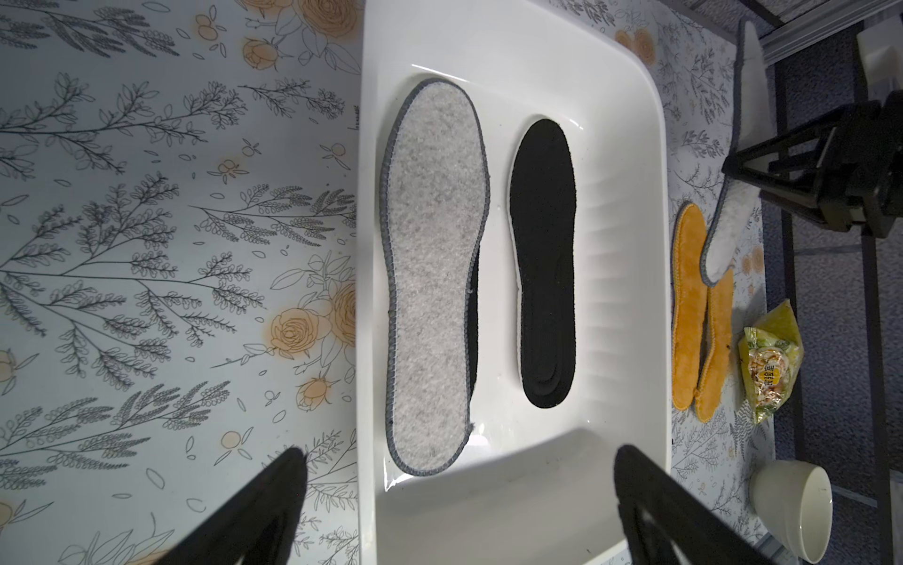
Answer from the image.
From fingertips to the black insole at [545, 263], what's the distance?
20.7 cm
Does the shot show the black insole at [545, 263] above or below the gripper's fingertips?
above
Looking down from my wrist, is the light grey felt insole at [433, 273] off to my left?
yep
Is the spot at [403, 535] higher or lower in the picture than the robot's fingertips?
lower
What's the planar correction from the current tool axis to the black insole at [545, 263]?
right by 7.8 cm, down by 2.4 cm
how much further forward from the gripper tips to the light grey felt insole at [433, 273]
13.3 cm
